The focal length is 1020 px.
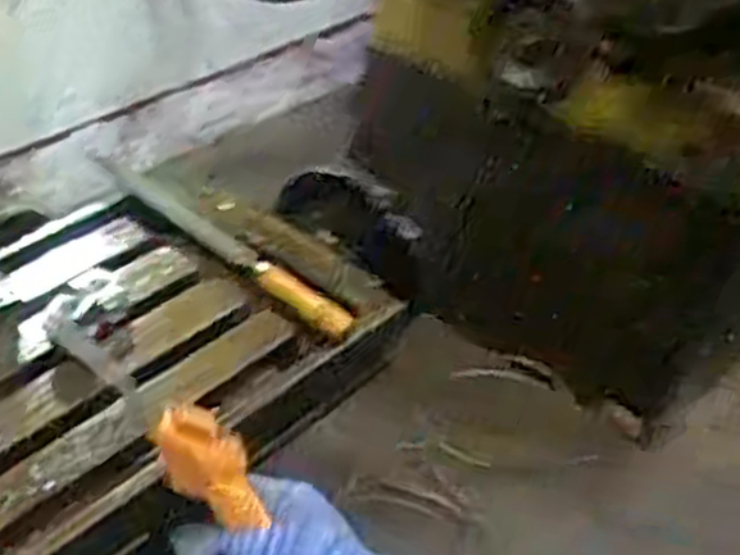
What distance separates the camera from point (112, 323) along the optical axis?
649 millimetres

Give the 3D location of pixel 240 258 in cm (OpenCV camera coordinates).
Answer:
(-9.6, -1.3, 73.5)

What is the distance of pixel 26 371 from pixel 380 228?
1.102 feet

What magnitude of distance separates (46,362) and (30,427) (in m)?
0.048

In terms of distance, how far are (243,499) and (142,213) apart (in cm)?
30.4

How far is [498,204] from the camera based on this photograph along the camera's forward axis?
0.826m

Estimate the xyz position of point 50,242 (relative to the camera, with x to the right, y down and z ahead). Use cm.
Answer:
(-23.7, -2.6, 72.8)

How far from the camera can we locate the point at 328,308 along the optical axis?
2.232 feet

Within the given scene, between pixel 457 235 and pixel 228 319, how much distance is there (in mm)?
242

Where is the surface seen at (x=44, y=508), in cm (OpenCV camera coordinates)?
(-18.2, 12.9, 54.0)

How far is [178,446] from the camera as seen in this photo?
51.0cm

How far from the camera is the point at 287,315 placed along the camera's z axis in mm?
678

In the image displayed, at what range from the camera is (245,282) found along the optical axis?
0.706m

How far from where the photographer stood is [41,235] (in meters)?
0.733

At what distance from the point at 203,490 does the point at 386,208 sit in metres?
0.371

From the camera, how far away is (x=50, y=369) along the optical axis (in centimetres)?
61.2

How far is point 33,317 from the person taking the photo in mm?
628
